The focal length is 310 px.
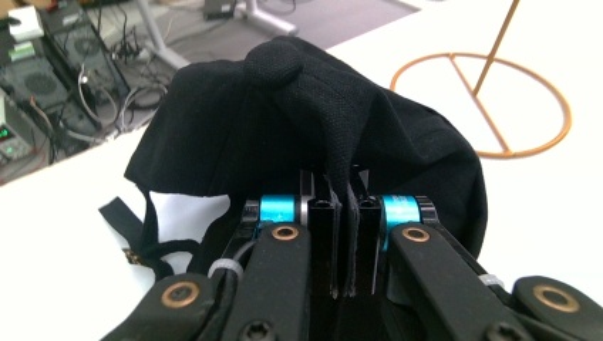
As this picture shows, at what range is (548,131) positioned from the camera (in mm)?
260

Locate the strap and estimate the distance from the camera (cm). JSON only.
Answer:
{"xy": [135, 230], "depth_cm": 21.5}

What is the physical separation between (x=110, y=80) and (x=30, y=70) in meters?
0.33

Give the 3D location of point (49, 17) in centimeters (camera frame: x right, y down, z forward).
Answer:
(-98.4, -59.4, 119.7)

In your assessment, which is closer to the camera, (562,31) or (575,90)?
(575,90)

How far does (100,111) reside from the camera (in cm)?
131.5

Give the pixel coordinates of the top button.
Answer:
(273, 64)

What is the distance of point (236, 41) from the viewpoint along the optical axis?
66.38 inches

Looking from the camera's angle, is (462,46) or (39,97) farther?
(39,97)

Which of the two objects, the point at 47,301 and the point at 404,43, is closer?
the point at 47,301

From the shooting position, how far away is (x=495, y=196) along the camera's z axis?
0.22 meters

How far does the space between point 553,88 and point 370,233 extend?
32.1 cm

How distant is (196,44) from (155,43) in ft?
0.82

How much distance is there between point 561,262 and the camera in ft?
0.62

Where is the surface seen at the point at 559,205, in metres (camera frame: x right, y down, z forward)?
(0.182, 0.025, 0.214)

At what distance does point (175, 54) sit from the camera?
59.74 inches

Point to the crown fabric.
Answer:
[342, 152]

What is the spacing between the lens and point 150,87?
1415 mm

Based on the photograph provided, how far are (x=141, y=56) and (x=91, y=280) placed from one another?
1.73 metres

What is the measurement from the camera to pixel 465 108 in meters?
0.28
